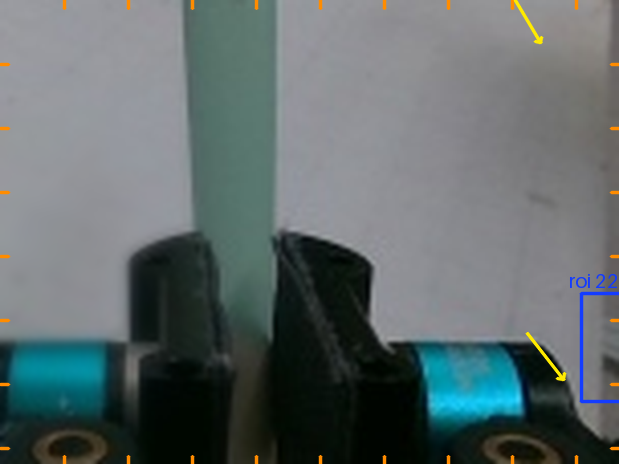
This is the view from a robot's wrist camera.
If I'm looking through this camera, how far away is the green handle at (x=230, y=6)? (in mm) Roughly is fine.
126

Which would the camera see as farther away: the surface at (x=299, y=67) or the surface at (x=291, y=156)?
surface at (x=299, y=67)

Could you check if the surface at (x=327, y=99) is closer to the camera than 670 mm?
Yes

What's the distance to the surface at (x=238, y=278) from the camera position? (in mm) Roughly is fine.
99

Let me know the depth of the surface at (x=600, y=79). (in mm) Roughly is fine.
431

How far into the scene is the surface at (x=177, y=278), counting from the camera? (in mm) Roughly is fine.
90

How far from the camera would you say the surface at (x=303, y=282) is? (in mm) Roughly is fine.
94

